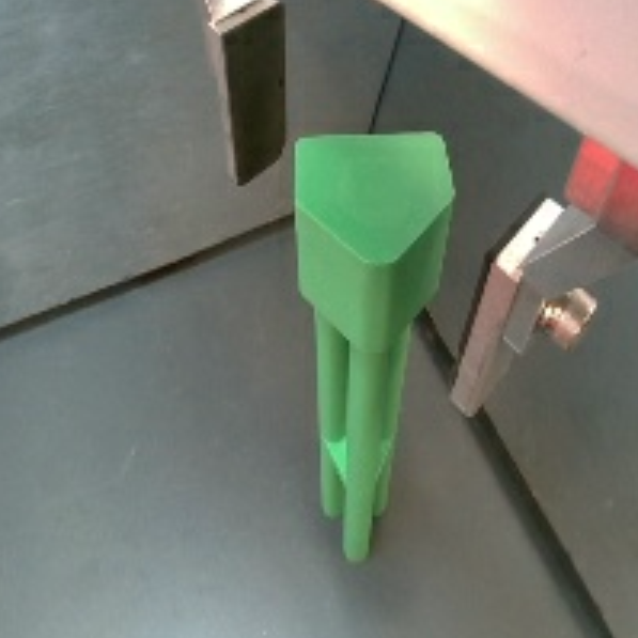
Q1. I want the one farther from the camera, point 553,626 or point 319,171. Tell me briefly.
A1. Point 553,626 lies farther out.

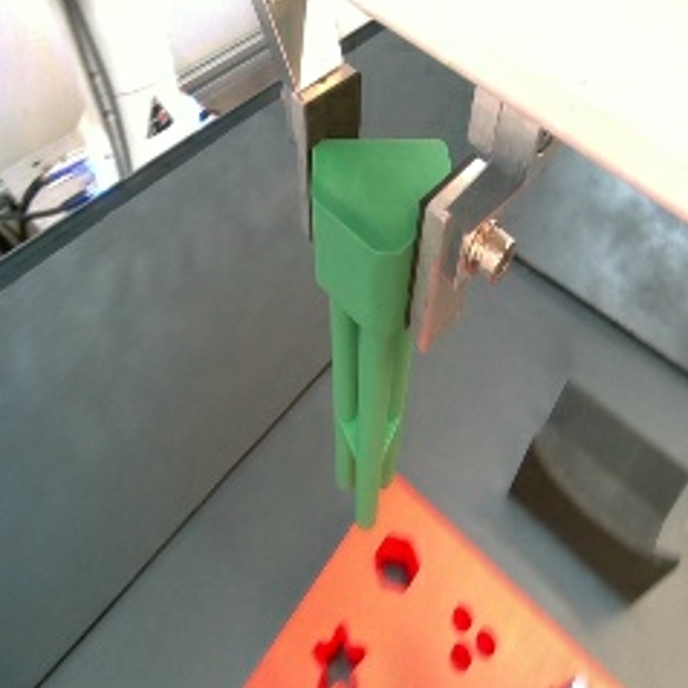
Q2. I want the one farther from the camera, point 440,417 or point 73,377. Tell me briefly.
A2. Point 440,417 lies farther out.

